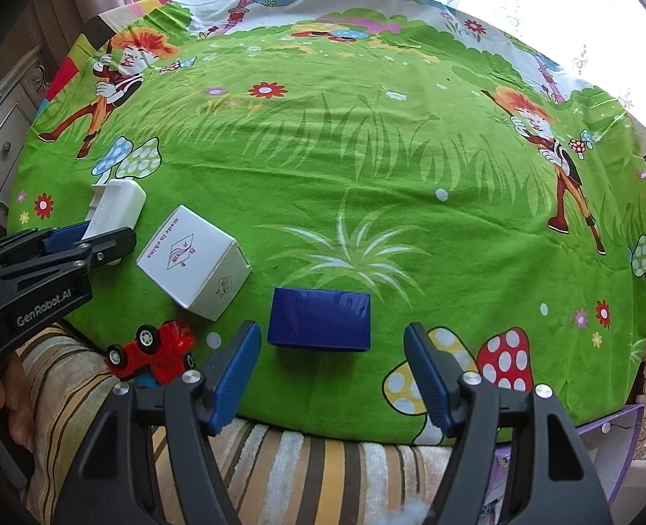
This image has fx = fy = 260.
Which is closer: the spot at (525, 110), the matte white carton @ (193, 263)?

The nearer one is the matte white carton @ (193, 263).

For my depth test, please say which of the spot at (256, 40) and the spot at (330, 447) is the farther object.

The more distant is the spot at (256, 40).

How much is the distance from the glossy dark blue box @ (319, 319) to the red toy car @ (153, 351)?

That's roughly 0.085 m.

Say the depth of the red toy car @ (153, 351).

Looks like 0.104 m.

Say the depth of the spot at (176, 239).

About 0.114 m.

